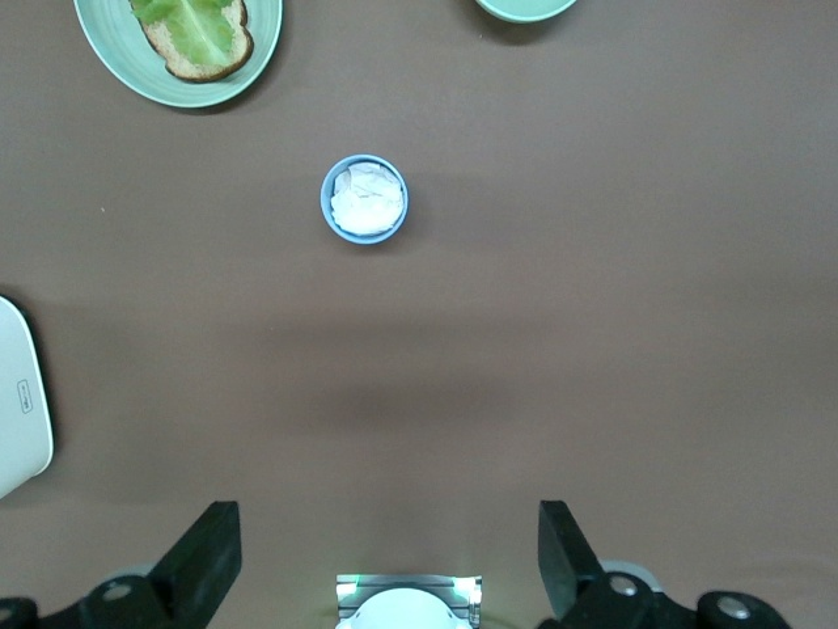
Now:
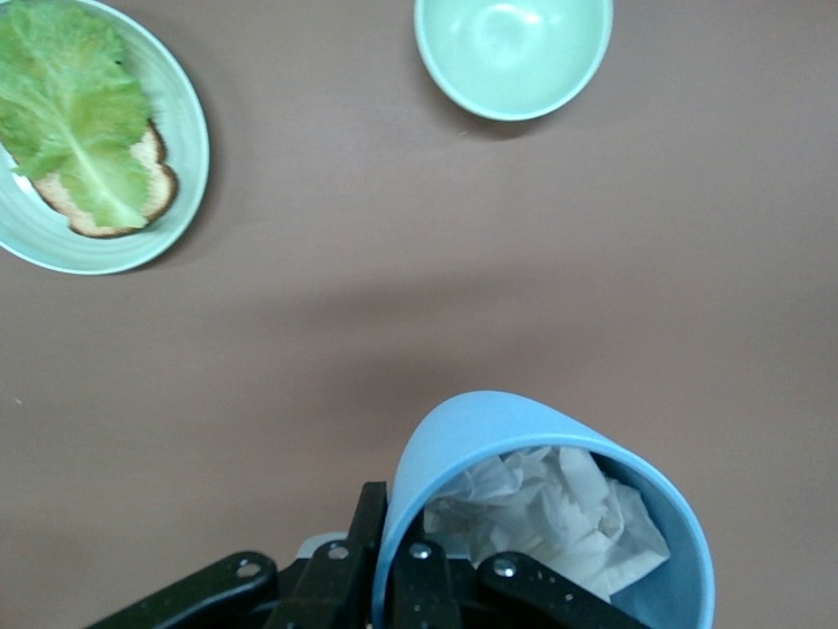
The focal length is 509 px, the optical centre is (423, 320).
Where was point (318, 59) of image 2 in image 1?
out of view
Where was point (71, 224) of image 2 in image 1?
[167, 66]
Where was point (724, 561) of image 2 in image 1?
[648, 429]
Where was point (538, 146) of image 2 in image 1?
[538, 54]
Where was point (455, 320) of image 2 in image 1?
[454, 189]
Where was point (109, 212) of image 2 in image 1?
[203, 52]
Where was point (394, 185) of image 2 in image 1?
[421, 71]
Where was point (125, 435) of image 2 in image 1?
[181, 250]
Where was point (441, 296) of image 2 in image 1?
[446, 168]
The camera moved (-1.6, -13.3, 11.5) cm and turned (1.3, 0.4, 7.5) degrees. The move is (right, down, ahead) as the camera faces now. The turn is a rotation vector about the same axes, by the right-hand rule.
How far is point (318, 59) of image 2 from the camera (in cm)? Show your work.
Match in image 1: out of view, so can't triangulate
Depth ~ 39.4 cm
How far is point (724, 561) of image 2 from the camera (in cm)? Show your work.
Match in image 1: (648, 429)
Lens distortion: small
Corrected for the turn = (648, 429) rotated by (-1.3, -0.4, -7.5) degrees = (658, 411)
Shift in y = 411 - 561 = -150 px
Pixels from centre = 411 - 320 = 91 px
Depth = (focal length * move down - pixels from centre * move ahead) / shift = (509 * (-13.3) - 91 * 11.5) / (-150) = (-6769.7 - 1046.5) / (-150) = -7816.2 / (-150) = 52.1 cm
